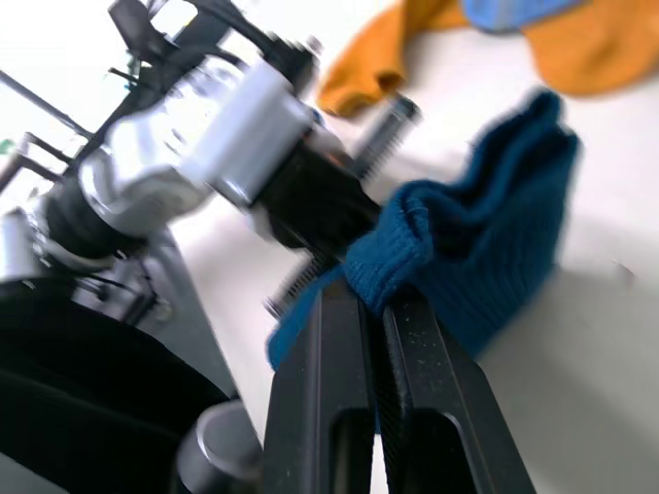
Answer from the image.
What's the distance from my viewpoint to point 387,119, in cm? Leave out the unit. 18.1
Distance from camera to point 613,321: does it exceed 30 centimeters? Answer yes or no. no
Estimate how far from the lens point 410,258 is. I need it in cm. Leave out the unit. 7.4
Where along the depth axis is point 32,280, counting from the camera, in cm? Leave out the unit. 27.6
